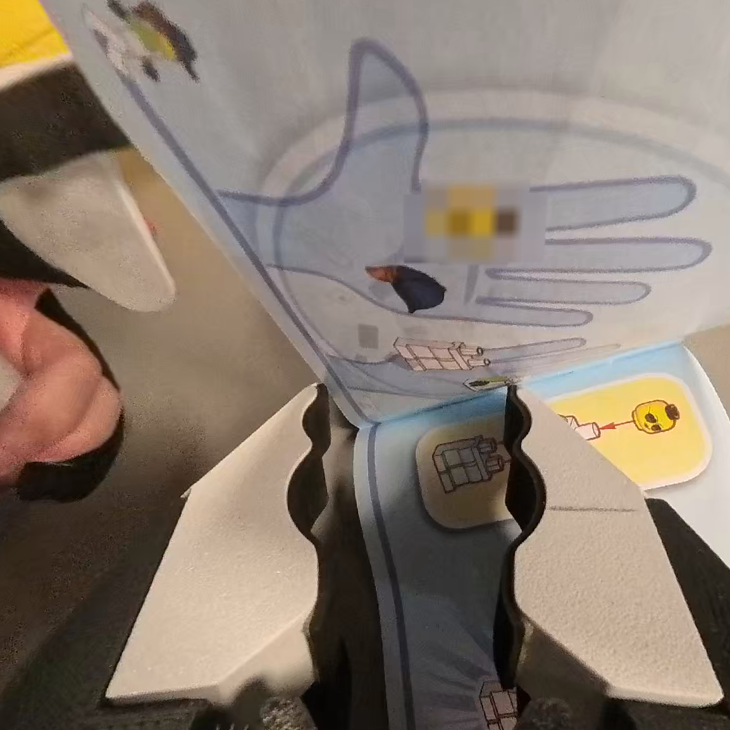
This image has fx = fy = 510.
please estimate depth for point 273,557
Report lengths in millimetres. Roughly 79 mm.
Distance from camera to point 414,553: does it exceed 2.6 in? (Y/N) Y
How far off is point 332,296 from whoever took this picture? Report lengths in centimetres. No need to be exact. 9 cm or so.
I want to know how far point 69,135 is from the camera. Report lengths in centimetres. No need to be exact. The depth is 12 cm.
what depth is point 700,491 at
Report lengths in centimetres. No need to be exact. Roughly 12 cm.
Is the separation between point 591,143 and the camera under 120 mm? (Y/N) Y
